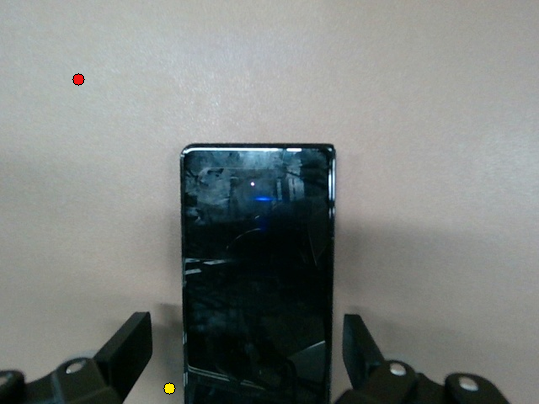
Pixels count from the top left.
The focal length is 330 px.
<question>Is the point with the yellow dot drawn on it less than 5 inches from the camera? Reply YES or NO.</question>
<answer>NO</answer>
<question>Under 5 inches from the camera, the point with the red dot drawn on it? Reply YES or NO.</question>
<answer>NO</answer>
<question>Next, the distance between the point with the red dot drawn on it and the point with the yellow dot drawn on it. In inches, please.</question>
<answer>about 6.5 inches</answer>
